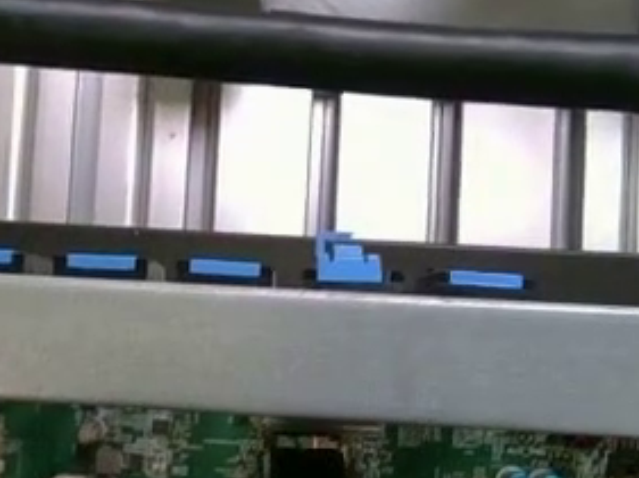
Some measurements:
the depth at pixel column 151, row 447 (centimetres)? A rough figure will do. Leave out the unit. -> 27
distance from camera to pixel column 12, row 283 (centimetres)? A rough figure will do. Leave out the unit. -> 12
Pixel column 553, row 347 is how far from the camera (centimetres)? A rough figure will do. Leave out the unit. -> 12
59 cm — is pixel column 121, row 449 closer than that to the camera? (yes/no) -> yes
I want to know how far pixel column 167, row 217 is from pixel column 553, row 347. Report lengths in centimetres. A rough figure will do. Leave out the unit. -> 19
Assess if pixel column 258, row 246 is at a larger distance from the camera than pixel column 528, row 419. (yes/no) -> yes
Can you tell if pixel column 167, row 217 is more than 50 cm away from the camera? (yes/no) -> no
